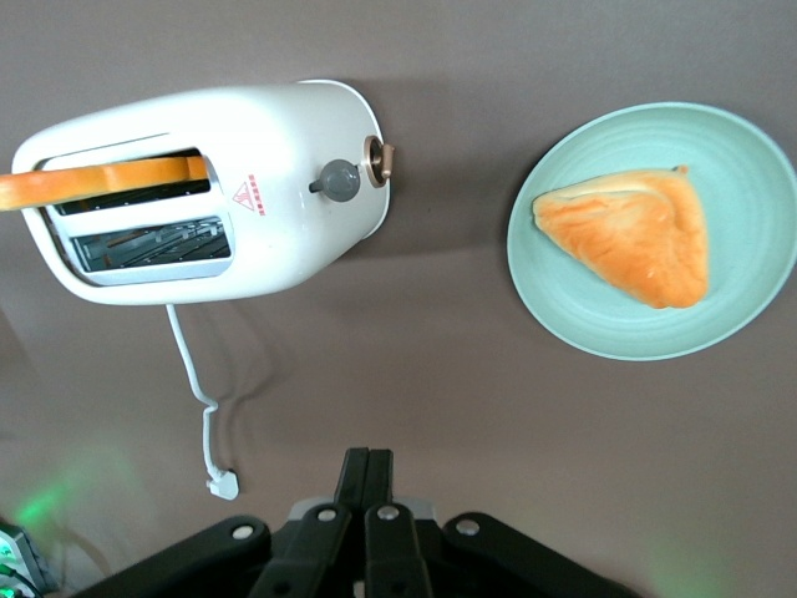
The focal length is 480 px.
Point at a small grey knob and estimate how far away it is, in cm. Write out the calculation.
Pixel: (335, 182)
Endpoints: (321, 173), (359, 188)
Apparent size = sqrt((359 - 321)^2 + (188 - 173)^2) = 41 px
True size ≈ 2.3 cm
Distance from the camera = focal length * true size / apparent size = 480 * 2.3 / 41 = 26.9 cm
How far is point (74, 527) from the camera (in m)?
0.794
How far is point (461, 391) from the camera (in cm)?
48.5
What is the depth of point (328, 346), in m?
0.508
